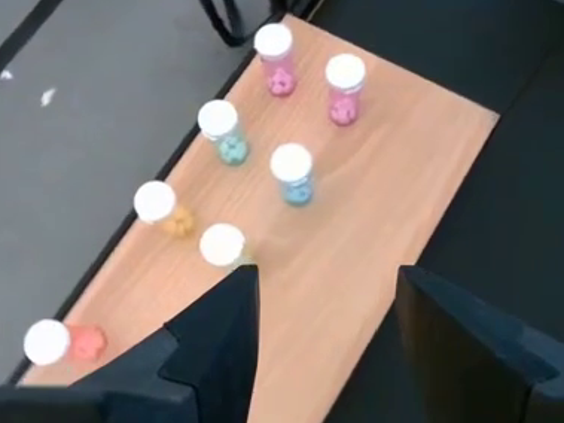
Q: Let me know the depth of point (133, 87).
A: It's 1.44 m away.
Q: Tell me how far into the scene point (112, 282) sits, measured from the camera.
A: Close to 0.36 m.
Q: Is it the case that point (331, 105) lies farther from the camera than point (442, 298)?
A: Yes
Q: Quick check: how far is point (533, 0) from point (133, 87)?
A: It's about 1.22 m.
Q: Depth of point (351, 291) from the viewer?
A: Roughly 0.34 m.
